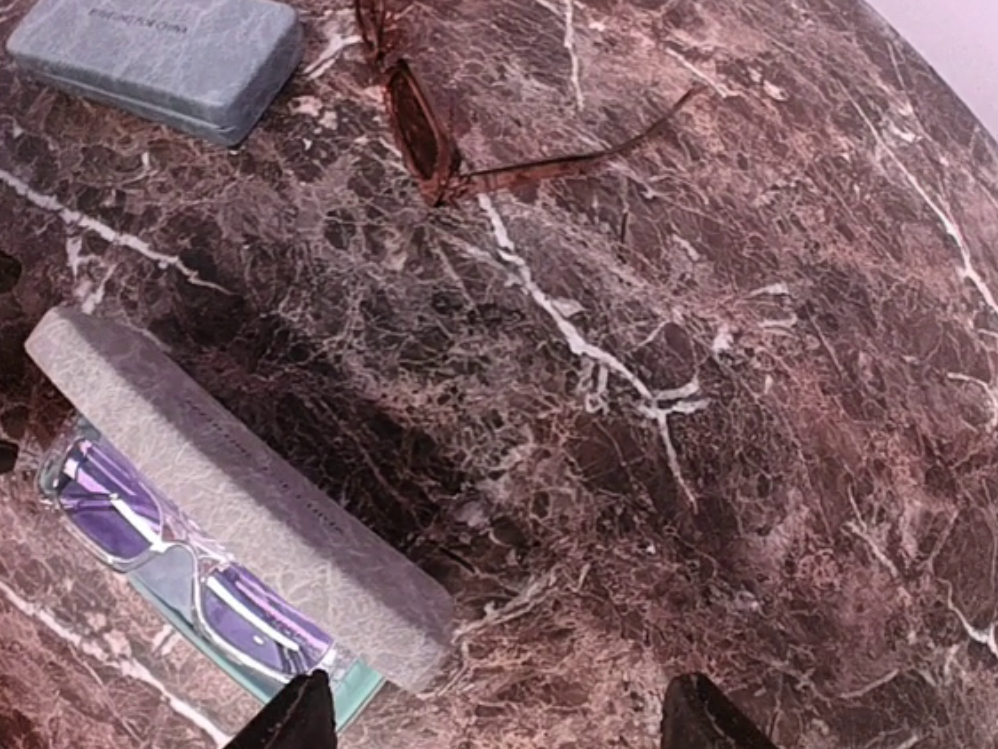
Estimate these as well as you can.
Q1. If the end effector travels 30 mm straight along where it's pointed, does it stop short of the grey case at (322, 558)?
A1. Yes

Q2. In which direction and by how much should the end effector translate sideways to align with the grey case at (322, 558)?
A2. 46 mm to the left

